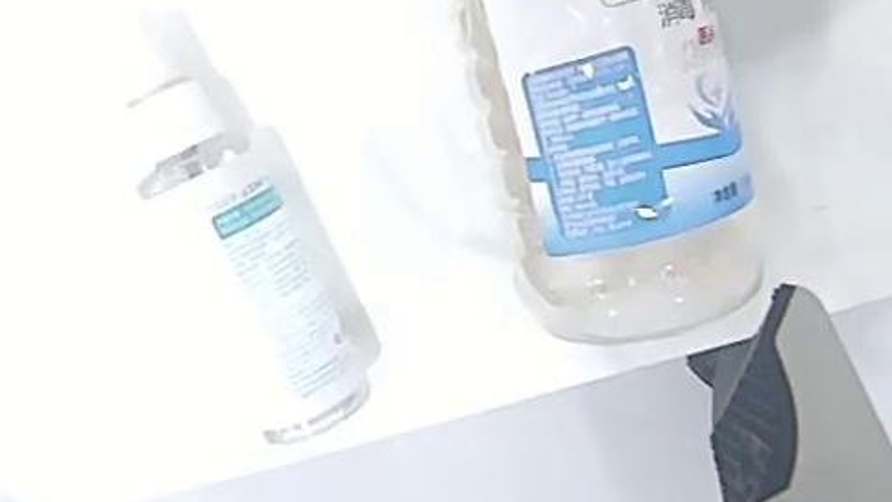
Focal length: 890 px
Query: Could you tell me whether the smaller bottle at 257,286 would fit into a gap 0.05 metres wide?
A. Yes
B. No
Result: A.
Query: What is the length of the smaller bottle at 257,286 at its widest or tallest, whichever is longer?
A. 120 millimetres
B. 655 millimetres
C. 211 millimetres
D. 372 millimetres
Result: A.
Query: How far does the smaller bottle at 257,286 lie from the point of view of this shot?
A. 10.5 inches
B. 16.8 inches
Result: A.
